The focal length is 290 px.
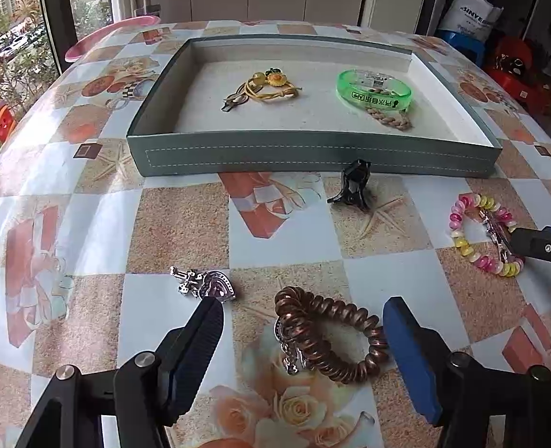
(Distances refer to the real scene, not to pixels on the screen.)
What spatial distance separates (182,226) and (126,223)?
40 mm

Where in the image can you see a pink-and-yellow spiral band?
[466,244]

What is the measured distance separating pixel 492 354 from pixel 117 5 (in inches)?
68.74

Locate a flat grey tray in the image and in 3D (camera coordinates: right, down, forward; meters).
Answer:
[313,158], at (0.025, -0.044, 0.194)

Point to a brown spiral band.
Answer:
(332, 333)

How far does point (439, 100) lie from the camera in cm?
26.9

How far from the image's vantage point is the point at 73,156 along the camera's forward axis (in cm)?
20.8

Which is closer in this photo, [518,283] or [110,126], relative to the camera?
[518,283]

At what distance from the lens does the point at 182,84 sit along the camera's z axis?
0.276 metres

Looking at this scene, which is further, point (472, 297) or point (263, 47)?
point (263, 47)

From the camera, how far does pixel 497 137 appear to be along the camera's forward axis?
26.0 cm

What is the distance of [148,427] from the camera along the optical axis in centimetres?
5.0

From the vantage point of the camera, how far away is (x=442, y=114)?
0.874 feet

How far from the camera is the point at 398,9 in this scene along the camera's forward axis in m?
1.068

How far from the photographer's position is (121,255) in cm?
16.1

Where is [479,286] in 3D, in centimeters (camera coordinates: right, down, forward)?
(13.0, 4.1, 15.2)

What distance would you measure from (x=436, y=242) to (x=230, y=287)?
0.435ft

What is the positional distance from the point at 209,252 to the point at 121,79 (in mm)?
278

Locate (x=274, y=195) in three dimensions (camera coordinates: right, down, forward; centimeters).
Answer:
(-0.1, -1.8, 19.2)

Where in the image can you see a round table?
(61, 233)

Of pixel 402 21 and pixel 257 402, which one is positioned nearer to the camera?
pixel 257 402

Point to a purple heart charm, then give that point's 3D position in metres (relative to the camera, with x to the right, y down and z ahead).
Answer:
[216,286], at (-0.031, 0.032, 0.148)
